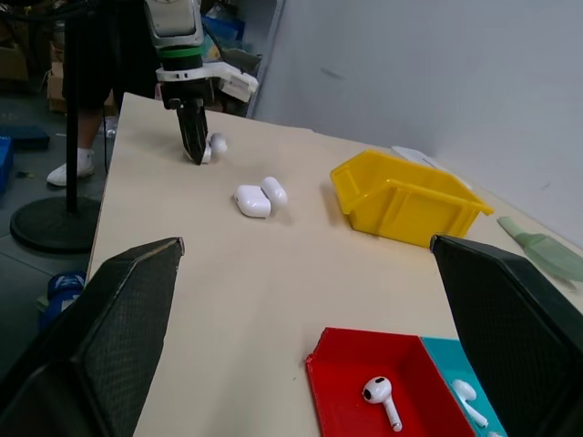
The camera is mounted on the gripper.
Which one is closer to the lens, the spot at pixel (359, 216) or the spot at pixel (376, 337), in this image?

Between the spot at pixel (376, 337) and the spot at pixel (359, 216), the nearer to the camera turns out to be the spot at pixel (376, 337).

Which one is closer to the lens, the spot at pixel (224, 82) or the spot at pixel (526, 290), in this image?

Between the spot at pixel (526, 290) and the spot at pixel (224, 82), the nearer to the camera turns out to be the spot at pixel (526, 290).

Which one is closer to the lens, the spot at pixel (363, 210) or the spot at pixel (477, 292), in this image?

Between the spot at pixel (477, 292) and the spot at pixel (363, 210), the nearer to the camera turns out to be the spot at pixel (477, 292).

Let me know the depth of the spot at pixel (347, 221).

Looking through the camera, the spot at pixel (347, 221) is about 46.4 cm away.

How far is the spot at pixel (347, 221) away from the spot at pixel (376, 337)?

The Euclidean distance from the spot at pixel (347, 221) to the spot at pixel (376, 337) measures 24.3 cm.

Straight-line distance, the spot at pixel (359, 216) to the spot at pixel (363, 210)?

A straight line from the spot at pixel (359, 216) to the spot at pixel (363, 210) would be 0.8 cm long.

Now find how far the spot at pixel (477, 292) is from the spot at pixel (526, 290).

The distance of the spot at pixel (526, 290) from the spot at pixel (477, 292) is about 1.4 cm.

